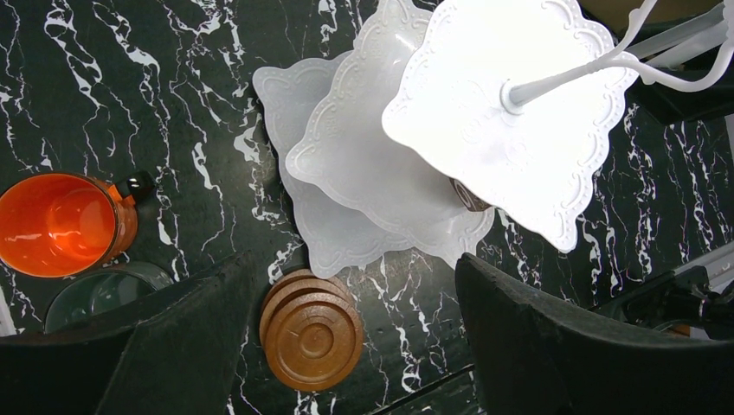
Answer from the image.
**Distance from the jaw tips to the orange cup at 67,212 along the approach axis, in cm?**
Still 14.9 cm.

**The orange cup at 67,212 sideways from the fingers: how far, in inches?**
Should be 11.2 in left.

